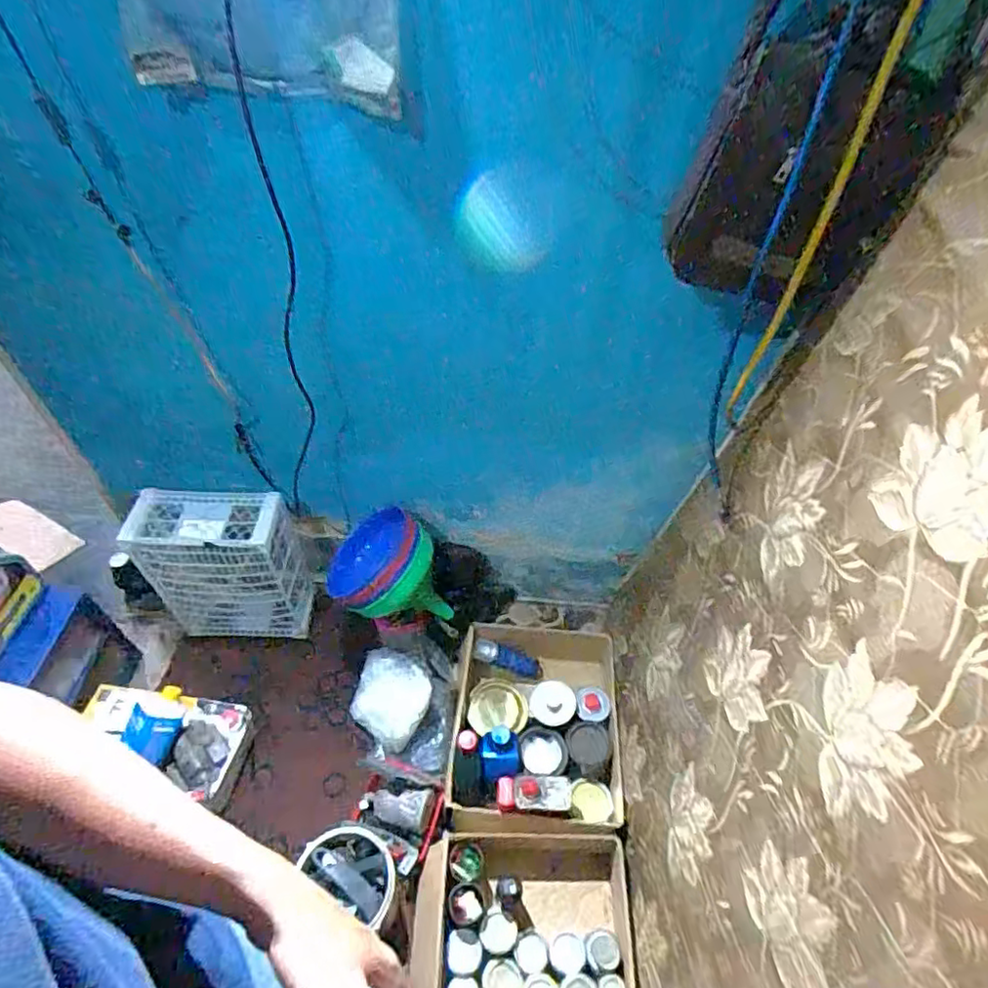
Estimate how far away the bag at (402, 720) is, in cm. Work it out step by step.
Opposite edges: (424, 637), (424, 785)
True size ~ 34.3 cm
Apparent size = 785 - 637 = 148 px
Focal length ~ 600 px
Depth = focal length * true size / apparent size = 600 * 34.3 / 148 = 139.1 cm
